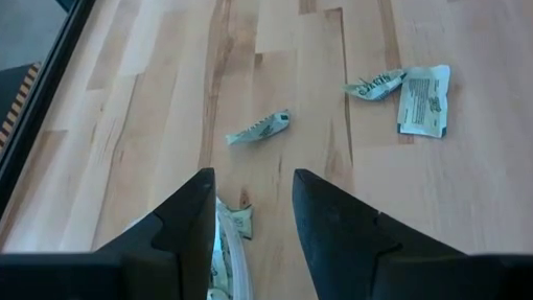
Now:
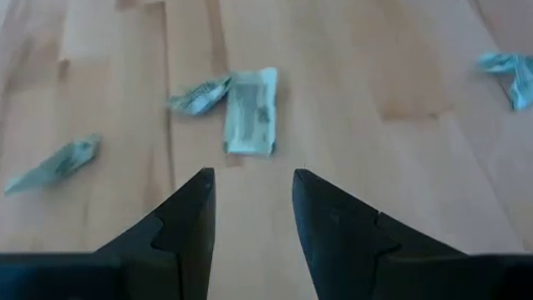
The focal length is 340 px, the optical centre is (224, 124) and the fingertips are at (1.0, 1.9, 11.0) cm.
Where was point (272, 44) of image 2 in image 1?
[445, 44]
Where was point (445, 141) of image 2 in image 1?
out of view
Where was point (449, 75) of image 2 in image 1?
out of view
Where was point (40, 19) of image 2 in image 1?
[238, 21]
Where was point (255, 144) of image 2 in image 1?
[427, 127]
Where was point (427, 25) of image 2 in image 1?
out of view
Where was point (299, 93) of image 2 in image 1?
[470, 88]
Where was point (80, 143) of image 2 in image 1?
[280, 115]
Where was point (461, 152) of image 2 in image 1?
out of view
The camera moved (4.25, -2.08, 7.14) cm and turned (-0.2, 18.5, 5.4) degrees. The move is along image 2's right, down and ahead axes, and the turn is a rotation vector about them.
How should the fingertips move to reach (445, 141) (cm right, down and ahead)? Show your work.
Same point in image 1: out of view, so can't triangulate
Estimated depth ≈ 19.5 cm
Right of the camera = (x − centre x) × depth / focal length = (445 − 224) × 19.5 / 340 = 12.7 cm
Down from the camera = (y − centre y) × depth / focal length = (141 − 124) × 19.5 / 340 = 1.0 cm
From the fingertips = (right, down, depth) − fingertips = (12.7, 1.0, 19.5) − (1.0, 1.9, 11.0) = (11.7, -0.9, 8.5) cm
Between the fingers? no
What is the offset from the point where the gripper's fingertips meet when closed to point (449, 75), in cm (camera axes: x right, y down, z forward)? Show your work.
Same point in image 1: out of view, so can't triangulate
Estimated depth ≈ 21.4 cm
Right of the camera ≈ 14.4 cm
Down from the camera ≈ -3.1 cm
From the fingertips = (right, down, depth) − fingertips = (14.4, -3.1, 21.4) − (1.0, 1.9, 11.0) = (13.4, -5.0, 10.4) cm
Between the fingers? no
